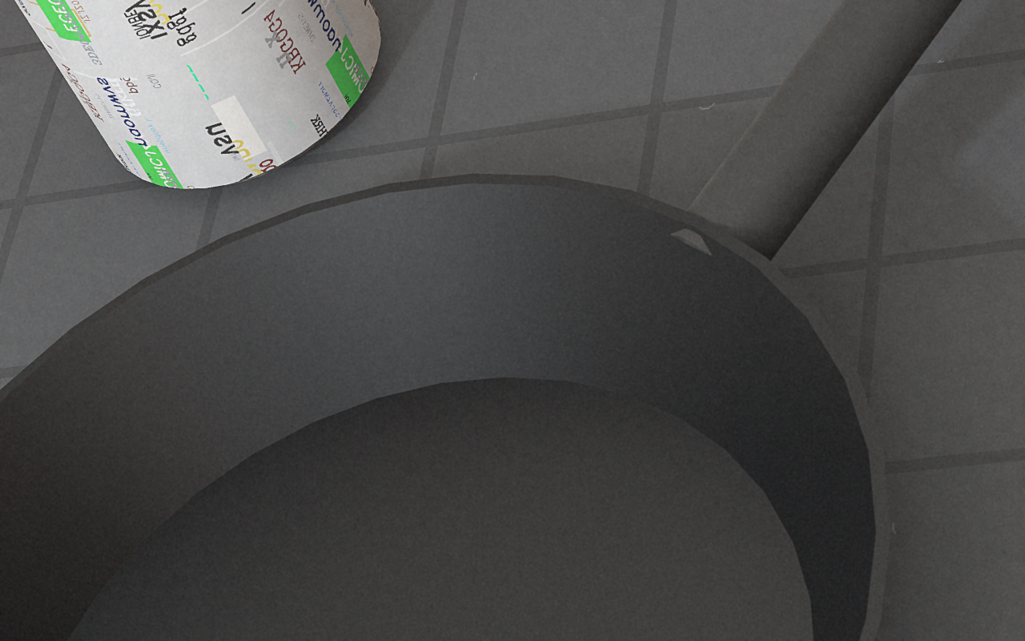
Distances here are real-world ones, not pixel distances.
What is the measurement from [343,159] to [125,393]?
0.339 ft

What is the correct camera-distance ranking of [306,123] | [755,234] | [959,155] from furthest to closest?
[306,123] > [959,155] > [755,234]

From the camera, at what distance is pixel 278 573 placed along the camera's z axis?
2.412ft

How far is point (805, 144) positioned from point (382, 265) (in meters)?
0.11

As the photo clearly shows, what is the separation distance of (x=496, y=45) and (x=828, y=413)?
0.655 ft

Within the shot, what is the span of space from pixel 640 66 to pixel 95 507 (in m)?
0.18

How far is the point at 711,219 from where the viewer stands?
0.70 meters

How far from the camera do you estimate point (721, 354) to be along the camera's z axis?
2.313 feet

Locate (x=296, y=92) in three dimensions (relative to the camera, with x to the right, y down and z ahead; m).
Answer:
(-0.054, -0.057, 0.811)

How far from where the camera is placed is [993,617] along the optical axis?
2.179 feet

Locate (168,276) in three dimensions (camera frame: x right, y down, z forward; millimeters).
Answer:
(-80, -10, 751)

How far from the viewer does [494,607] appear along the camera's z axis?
0.71 meters

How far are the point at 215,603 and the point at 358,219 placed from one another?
94mm

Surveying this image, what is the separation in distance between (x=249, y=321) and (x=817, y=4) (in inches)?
6.47

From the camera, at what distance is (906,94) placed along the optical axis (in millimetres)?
769

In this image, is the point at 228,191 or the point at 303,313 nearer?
the point at 303,313

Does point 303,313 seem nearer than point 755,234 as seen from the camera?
No

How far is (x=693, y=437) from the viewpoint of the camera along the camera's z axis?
718 millimetres

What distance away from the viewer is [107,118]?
0.82m

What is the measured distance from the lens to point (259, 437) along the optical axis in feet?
2.50

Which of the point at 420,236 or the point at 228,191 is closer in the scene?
the point at 420,236

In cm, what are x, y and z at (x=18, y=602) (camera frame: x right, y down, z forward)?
(-11.3, 6.5, 74.0)

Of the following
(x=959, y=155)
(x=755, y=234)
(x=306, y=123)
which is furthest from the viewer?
(x=306, y=123)
